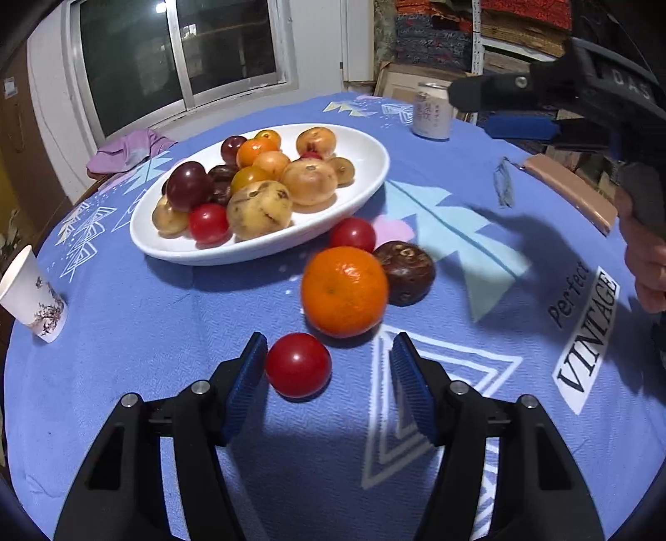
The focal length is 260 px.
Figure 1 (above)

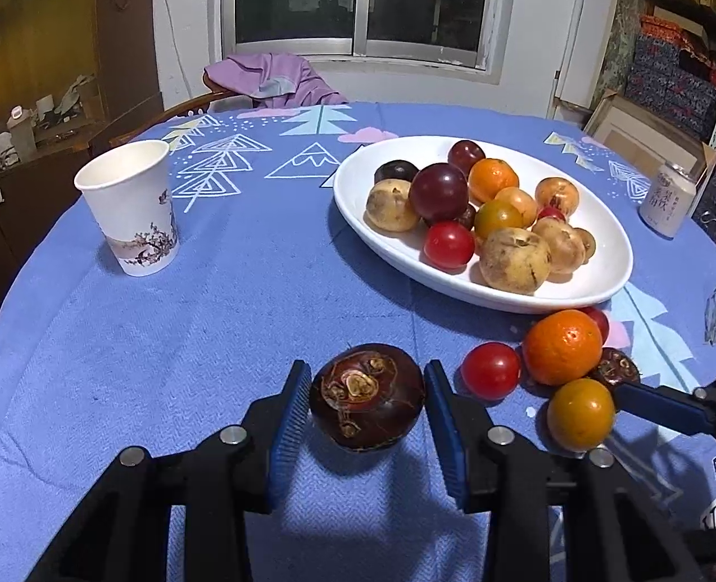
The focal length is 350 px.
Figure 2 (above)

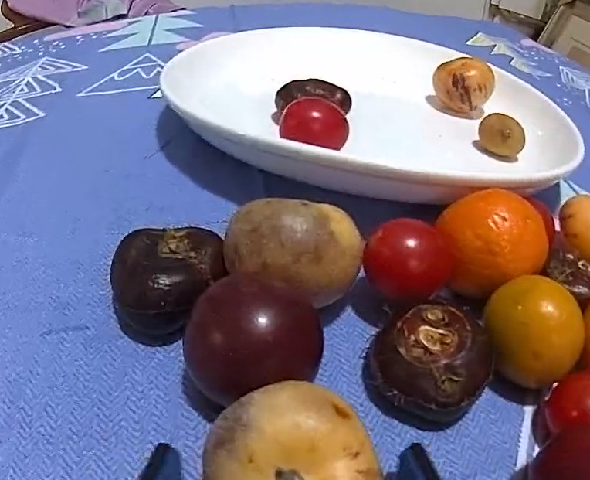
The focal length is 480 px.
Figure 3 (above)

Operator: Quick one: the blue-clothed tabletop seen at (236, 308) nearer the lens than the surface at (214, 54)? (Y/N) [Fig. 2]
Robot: Y.
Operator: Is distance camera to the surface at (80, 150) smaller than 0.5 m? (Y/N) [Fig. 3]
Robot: Y.
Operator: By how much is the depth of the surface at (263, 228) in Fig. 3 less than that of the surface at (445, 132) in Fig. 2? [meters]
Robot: 0.296 m.
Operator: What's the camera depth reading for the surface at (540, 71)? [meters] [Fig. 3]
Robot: 0.495 m.
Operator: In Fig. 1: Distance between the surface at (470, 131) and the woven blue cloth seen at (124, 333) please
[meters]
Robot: 0.580 m.
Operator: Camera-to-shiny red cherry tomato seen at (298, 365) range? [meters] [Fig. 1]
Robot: 0.102 m.
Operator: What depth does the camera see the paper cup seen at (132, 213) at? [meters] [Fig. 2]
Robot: 0.187 m.
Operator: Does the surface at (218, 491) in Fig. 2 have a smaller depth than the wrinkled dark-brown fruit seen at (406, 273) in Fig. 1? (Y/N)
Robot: Y.
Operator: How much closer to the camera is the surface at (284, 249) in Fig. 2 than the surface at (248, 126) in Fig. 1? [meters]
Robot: 0.172 m.
